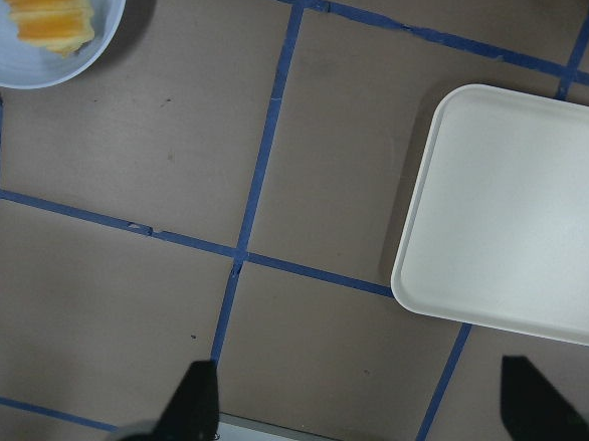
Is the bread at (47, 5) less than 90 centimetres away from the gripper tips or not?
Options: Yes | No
Yes
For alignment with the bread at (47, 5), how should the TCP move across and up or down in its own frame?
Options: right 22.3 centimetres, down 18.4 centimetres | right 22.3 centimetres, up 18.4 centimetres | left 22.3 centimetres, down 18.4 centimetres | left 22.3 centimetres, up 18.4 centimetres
left 22.3 centimetres, up 18.4 centimetres
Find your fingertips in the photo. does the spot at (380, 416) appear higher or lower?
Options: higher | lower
lower
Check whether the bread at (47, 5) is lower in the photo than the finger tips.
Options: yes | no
no
